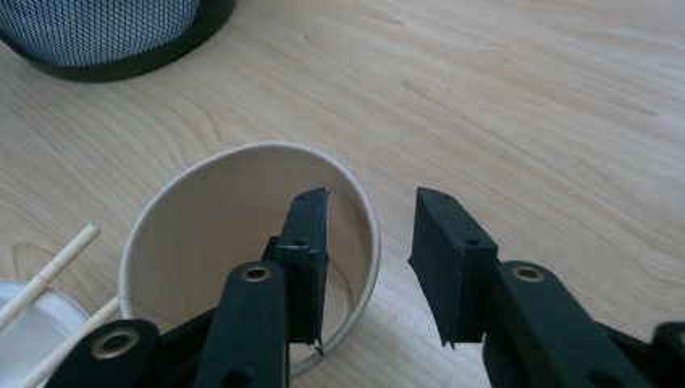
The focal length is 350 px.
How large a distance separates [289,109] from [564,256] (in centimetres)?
18.2

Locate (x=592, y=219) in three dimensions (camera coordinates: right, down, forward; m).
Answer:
(0.132, 0.013, 0.184)

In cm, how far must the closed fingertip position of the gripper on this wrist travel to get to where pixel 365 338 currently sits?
8.0

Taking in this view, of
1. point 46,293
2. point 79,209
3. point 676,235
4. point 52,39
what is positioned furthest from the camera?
point 52,39

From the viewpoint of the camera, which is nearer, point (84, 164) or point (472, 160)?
point (472, 160)

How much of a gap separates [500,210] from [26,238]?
0.886 ft

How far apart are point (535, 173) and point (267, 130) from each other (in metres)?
0.16

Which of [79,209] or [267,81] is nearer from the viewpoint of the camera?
[79,209]

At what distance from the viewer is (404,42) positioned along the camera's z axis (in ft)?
0.86

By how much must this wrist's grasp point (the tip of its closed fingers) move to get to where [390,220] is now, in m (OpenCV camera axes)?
(0.018, 0.008, 0.079)

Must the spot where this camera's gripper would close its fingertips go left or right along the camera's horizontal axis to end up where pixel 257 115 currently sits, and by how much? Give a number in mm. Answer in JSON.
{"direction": "left", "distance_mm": 65}

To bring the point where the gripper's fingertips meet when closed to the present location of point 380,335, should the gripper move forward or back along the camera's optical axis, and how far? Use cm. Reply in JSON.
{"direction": "forward", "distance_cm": 5.2}

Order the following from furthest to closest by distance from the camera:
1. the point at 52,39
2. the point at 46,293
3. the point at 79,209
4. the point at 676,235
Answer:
the point at 52,39 → the point at 79,209 → the point at 676,235 → the point at 46,293

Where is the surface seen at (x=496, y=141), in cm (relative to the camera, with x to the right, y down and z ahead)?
(9.4, -3.2, 21.1)

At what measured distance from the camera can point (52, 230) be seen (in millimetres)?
204

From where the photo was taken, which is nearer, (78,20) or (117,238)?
(117,238)

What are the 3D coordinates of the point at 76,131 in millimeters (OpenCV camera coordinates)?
(-184, -43, 241)

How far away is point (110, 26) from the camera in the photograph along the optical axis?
0.769ft

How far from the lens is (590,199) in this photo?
0.620 ft

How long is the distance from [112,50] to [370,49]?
0.18 m

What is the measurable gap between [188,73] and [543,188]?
25.3cm

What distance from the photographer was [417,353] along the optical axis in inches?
6.27

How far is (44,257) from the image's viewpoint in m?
0.20

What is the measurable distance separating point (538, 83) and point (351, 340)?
20.2 cm

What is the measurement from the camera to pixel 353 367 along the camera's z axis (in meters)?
0.16

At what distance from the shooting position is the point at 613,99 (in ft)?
0.72

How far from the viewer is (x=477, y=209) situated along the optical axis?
191 mm
